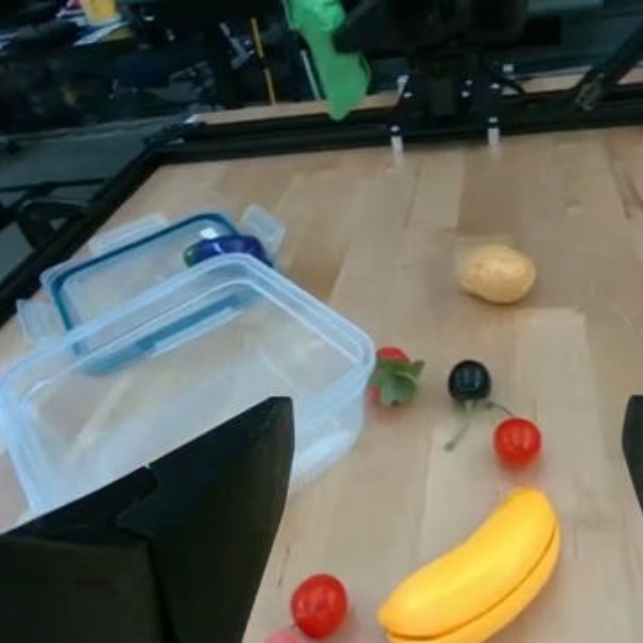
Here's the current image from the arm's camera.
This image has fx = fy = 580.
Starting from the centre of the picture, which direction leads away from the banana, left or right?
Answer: Left.
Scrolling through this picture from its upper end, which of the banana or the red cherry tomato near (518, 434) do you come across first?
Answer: The red cherry tomato.
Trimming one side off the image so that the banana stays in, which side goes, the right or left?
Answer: Left.
